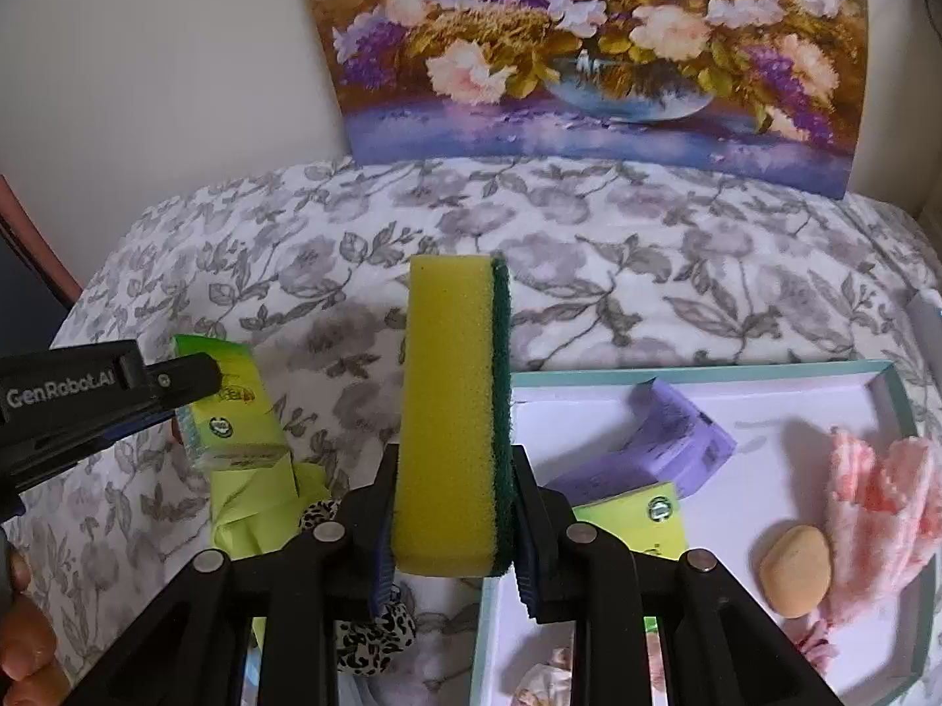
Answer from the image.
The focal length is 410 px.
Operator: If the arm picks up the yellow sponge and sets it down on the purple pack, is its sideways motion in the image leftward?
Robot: No
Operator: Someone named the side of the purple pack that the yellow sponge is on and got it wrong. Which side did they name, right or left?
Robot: Right
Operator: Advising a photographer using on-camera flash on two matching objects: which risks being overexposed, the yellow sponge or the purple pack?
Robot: The yellow sponge
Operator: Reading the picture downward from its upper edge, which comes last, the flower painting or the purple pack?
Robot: The purple pack
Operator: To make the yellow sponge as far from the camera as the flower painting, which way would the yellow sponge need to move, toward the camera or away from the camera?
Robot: Away from the camera
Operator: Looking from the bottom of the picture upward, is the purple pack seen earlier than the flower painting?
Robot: Yes
